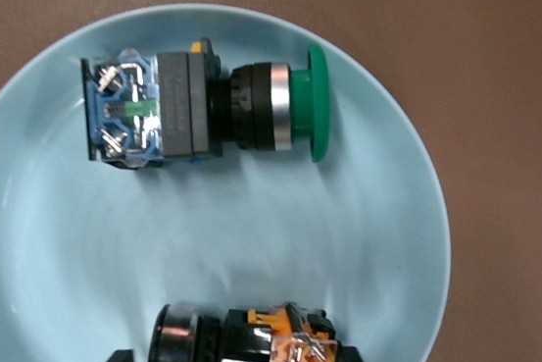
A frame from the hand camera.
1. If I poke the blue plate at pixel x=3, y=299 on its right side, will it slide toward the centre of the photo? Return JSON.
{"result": "no"}
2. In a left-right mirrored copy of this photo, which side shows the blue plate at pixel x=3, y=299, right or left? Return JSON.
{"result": "right"}
